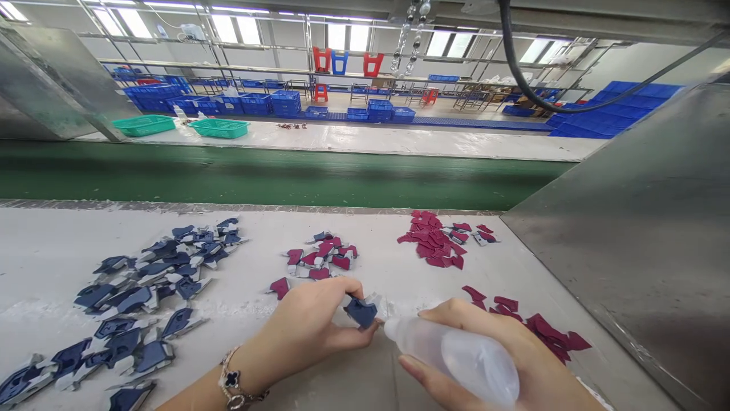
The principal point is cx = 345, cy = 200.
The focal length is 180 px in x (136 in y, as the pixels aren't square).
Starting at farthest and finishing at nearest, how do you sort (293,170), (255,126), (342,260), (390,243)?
(255,126)
(293,170)
(390,243)
(342,260)

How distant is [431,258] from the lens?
35.7 cm

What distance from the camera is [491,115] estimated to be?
17.473 feet

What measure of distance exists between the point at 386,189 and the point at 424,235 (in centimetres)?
21.7

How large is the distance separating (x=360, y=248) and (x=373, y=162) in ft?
1.581

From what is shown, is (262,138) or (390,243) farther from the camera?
(262,138)

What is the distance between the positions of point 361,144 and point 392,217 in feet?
1.856

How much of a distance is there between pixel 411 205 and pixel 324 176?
300 millimetres

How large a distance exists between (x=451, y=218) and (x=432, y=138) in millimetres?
736

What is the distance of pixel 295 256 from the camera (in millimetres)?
333

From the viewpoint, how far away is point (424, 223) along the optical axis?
430mm

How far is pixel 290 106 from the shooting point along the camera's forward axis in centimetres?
306.6

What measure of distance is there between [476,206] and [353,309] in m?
0.518

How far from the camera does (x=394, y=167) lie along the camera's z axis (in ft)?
2.195

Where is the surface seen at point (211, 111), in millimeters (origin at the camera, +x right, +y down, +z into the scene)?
(-2529, -2234, 3365)

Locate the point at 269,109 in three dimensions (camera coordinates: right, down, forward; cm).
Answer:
(-142.7, -228.4, 334.7)

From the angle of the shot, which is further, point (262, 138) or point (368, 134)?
point (368, 134)

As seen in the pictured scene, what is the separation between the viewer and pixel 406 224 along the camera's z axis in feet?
1.399

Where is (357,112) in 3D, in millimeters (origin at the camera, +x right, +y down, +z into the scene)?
(230, -2331, 3557)

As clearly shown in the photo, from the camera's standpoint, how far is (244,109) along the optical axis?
3.350 metres

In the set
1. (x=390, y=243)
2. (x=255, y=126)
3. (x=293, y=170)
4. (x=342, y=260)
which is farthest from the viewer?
(x=255, y=126)

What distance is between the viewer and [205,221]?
0.403 meters
